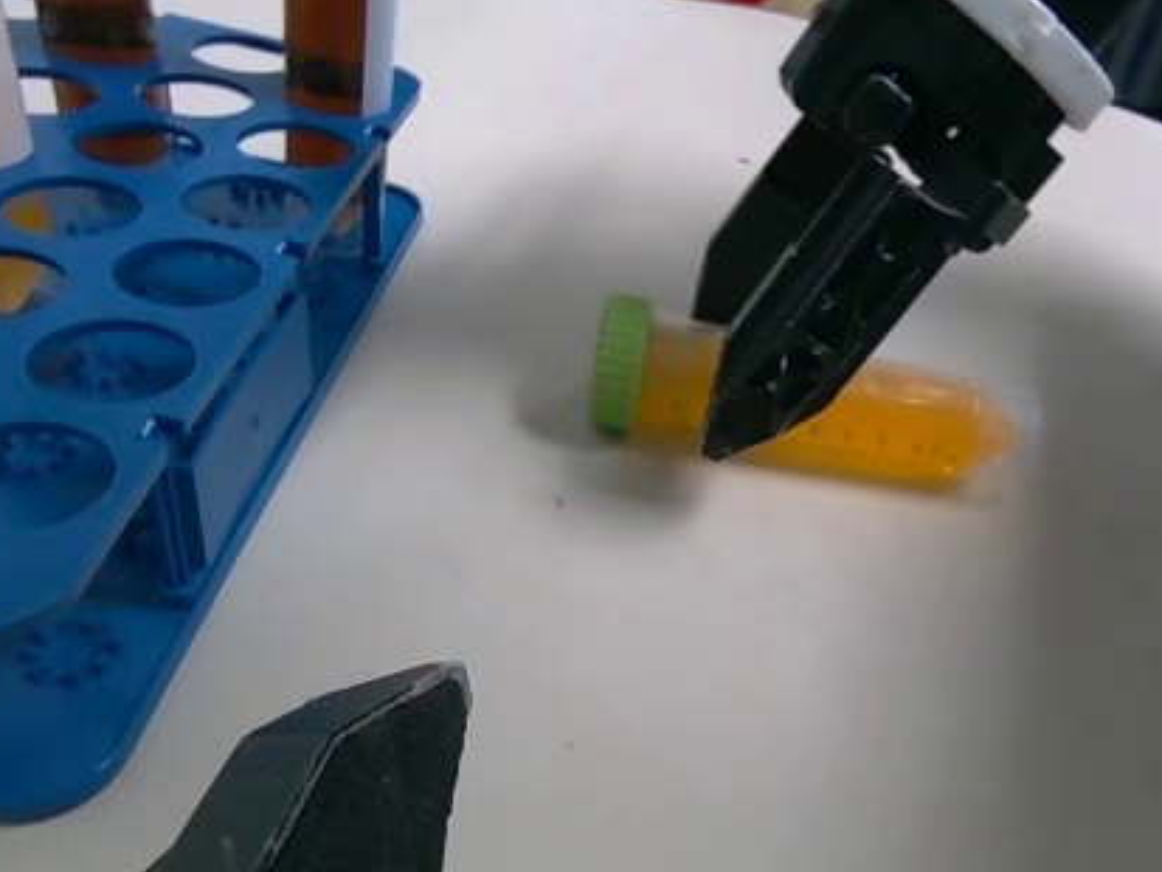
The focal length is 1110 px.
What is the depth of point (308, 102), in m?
0.29
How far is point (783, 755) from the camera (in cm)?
21.7
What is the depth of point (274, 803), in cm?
6.9
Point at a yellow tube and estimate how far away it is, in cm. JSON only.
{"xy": [904, 426], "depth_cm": 28.1}
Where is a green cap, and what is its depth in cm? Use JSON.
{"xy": [628, 322], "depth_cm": 26.8}
